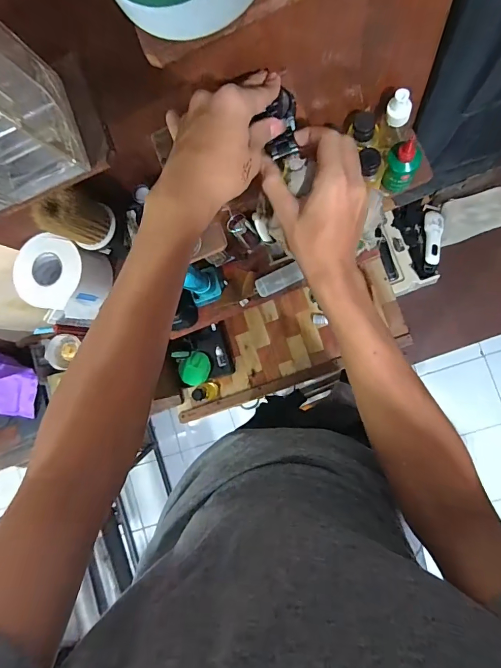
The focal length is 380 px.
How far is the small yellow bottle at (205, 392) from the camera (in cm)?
87.9
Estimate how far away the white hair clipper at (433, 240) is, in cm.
97.8
